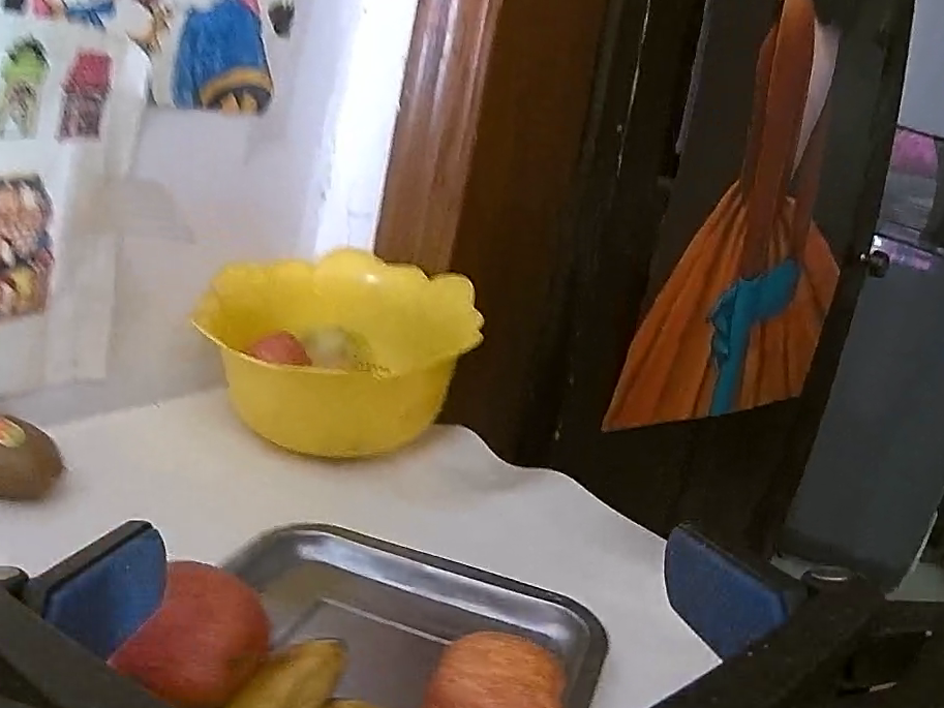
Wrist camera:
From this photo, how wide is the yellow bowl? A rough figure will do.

0.19 meters

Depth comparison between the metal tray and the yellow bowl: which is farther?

the yellow bowl

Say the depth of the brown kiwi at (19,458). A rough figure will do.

0.42 meters

